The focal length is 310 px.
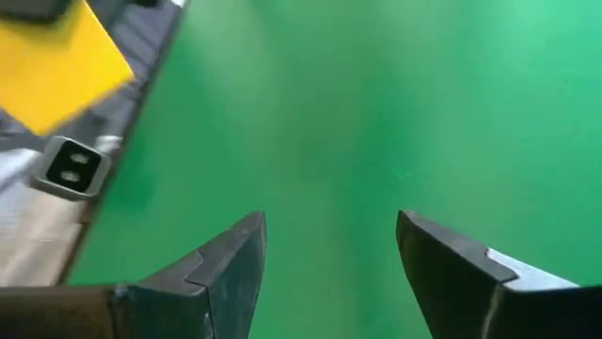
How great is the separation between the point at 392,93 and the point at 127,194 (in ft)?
0.762

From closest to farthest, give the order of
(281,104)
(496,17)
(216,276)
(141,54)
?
(216,276) → (496,17) → (281,104) → (141,54)

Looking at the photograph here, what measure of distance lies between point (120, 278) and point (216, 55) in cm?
21.4

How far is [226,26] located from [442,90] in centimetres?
24.6

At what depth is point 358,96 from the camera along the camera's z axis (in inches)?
7.63

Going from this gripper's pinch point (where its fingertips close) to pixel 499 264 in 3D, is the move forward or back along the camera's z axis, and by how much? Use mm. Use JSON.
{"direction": "back", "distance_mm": 43}

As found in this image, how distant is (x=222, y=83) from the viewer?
275 mm

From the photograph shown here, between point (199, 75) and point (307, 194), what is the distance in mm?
193

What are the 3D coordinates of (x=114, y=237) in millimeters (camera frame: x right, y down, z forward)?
(-155, 53, 246)

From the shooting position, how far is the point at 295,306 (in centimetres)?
15.3

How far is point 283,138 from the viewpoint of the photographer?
0.208 metres

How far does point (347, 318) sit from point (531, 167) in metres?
0.105

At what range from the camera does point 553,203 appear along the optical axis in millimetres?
122

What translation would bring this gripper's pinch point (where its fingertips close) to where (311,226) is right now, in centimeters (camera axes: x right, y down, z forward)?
(-0.8, 1.2, 6.0)

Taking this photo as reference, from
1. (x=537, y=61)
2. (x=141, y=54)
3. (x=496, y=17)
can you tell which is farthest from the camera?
(x=141, y=54)

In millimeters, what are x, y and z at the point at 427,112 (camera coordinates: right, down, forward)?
(65, -32, 166)

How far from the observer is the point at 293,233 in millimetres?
172

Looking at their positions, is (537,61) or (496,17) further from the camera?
(496,17)

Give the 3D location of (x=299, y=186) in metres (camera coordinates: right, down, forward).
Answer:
(-0.004, 0.009, 0.184)

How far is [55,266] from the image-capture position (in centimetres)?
26.8

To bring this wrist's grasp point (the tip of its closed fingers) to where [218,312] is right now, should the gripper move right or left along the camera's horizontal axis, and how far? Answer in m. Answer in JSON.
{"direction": "left", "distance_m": 0.029}

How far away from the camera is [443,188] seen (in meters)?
0.145

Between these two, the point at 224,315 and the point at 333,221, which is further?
the point at 333,221

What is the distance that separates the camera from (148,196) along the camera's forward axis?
0.821 ft

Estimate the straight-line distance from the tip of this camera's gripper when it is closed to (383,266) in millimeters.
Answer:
49

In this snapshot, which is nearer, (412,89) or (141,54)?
(412,89)

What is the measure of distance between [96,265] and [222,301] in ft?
0.763
